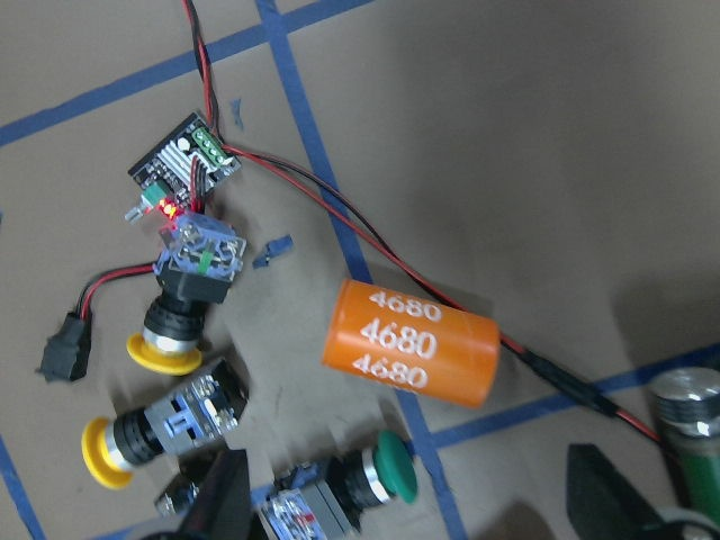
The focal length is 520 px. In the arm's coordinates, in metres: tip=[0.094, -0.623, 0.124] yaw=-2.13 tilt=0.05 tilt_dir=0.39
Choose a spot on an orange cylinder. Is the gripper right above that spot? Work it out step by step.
Orange cylinder: pixel (413, 343)
Going straight down, the gripper lands at: (399, 377)
Error right in the image: about 0.007 m
Error up in the image: about 0.017 m
Image right, in the arm's axes = (cos(yaw), sin(yaw)) = (cos(-2.13), sin(-2.13)) = (-0.531, -0.848)
Image up, in the arm's axes = (-sin(yaw), cos(yaw)) = (0.848, -0.531)
Move = error right * image right + error up * image up = 0.007 * (-0.531, -0.848) + 0.017 * (0.848, -0.531) = (0.011, -0.015) m
Goal = tip + move = (0.094, -0.623) + (0.011, -0.015) = (0.105, -0.638) m
Length of the move = sqrt(0.011^2 + (-0.015)^2) = 0.019 m
Lined up (within 0.02 m)? 0.019 < 0.02, so yes
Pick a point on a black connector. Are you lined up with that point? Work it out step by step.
Black connector: pixel (65, 353)
Going straight down, the gripper lands at: (399, 377)
Error right in the image: about -0.183 m
Error up in the image: about 0.006 m
Image right, in the arm's axes = (cos(yaw), sin(yaw)) = (cos(-2.13), sin(-2.13)) = (-0.531, -0.848)
Image up, in the arm's axes = (-sin(yaw), cos(yaw)) = (0.848, -0.531)
Move = error right * image right + error up * image up = -0.183 * (-0.531, -0.848) + 0.006 * (0.848, -0.531) = (0.102, 0.152) m
Goal = tip + move = (0.094, -0.623) + (0.102, 0.152) = (0.196, -0.471) m
Length of the move = sqrt(0.102^2 + 0.152^2) = 0.183 m
Lined up (within 0.02 m)? 0.183 >= 0.02, so no
